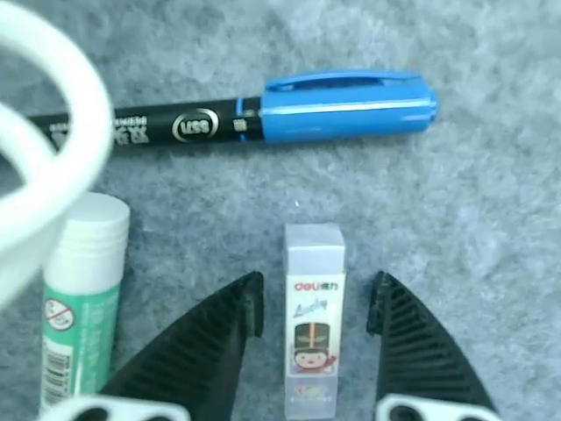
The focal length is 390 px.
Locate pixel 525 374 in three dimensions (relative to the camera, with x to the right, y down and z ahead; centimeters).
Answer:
(7.8, 5.4, 13.2)

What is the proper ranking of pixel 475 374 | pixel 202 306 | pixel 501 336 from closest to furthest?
pixel 475 374
pixel 202 306
pixel 501 336

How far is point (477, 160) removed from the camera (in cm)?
10.6

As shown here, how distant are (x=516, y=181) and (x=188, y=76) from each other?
0.300ft

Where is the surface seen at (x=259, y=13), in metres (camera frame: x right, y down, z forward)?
(-0.007, -0.047, 0.095)

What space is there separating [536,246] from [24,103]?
14.7 centimetres

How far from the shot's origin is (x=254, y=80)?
101 mm

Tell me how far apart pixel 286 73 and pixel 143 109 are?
3.6cm

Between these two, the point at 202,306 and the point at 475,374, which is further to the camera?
the point at 202,306

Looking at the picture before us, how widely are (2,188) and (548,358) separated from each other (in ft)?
0.58

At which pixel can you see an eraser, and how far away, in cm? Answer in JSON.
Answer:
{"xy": [315, 317], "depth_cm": 10.8}

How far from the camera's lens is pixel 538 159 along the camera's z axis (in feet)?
0.35

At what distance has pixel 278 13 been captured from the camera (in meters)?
0.10

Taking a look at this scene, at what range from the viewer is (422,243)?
115mm

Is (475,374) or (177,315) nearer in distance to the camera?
(475,374)

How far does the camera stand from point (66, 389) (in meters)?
0.12

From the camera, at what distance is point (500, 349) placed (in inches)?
5.05

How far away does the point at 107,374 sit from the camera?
0.12 metres
